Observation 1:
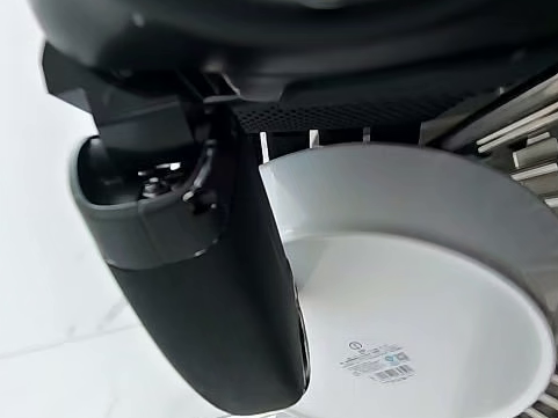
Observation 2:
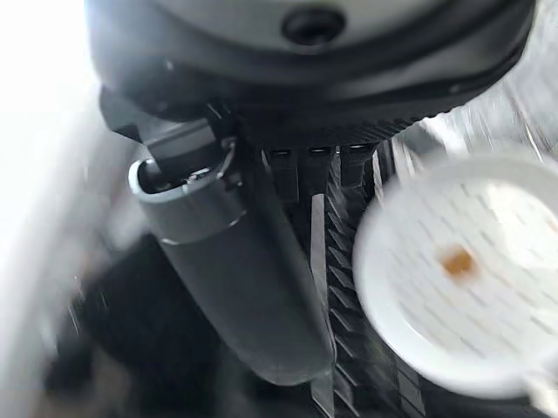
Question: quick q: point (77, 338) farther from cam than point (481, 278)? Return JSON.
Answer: {"value": false}

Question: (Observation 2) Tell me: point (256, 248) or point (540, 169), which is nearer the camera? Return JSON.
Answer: {"value": "point (256, 248)"}

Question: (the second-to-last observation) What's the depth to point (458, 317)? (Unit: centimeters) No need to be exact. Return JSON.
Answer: {"value_cm": 11}

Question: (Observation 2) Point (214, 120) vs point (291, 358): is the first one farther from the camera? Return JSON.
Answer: {"value": false}

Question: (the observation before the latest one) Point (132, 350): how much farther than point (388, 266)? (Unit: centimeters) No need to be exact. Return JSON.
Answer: {"value_cm": 35}

